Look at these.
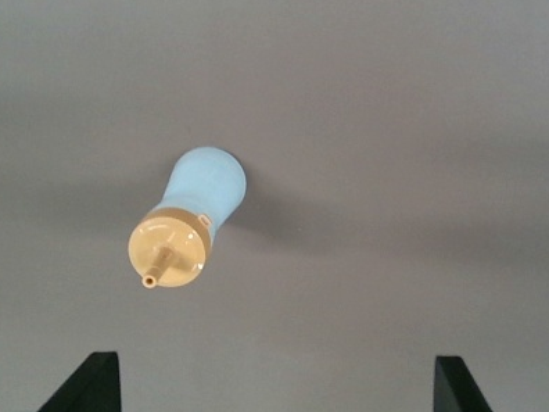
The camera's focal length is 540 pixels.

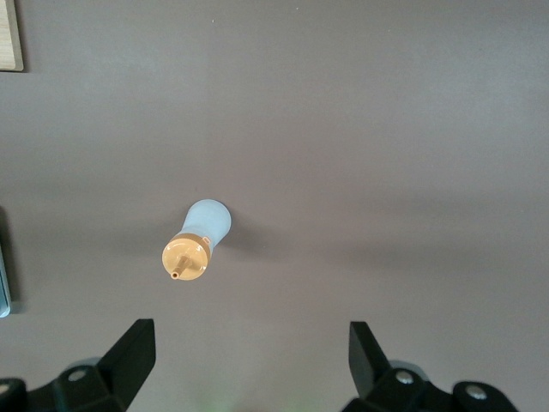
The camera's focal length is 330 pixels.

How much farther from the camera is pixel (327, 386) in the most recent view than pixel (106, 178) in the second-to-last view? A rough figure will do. 82 millimeters
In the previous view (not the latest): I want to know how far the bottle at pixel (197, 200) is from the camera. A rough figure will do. 406 millimeters
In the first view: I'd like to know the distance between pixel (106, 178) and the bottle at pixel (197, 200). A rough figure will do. 167 millimeters
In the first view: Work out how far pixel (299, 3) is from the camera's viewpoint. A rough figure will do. 453 millimeters
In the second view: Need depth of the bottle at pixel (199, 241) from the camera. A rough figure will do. 381 millimeters
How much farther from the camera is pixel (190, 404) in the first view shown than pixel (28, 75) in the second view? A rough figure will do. 133 millimeters
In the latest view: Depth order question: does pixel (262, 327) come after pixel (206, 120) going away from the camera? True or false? true
